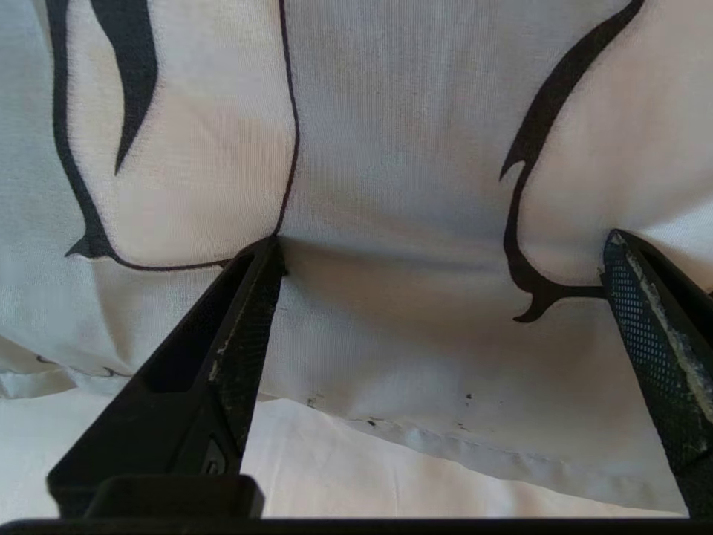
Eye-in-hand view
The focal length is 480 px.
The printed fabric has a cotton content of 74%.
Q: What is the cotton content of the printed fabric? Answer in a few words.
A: 74% cotton
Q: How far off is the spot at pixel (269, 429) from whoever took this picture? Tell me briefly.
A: Maybe 9.2 inches.
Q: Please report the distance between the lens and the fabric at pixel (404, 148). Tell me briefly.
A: About 4.4 inches from the camera.
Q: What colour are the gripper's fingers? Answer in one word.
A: Black
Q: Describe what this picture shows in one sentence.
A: Two gripper fingers are at a piece of pale fabric printed with dark curved shapes, with a plain white surface below it.
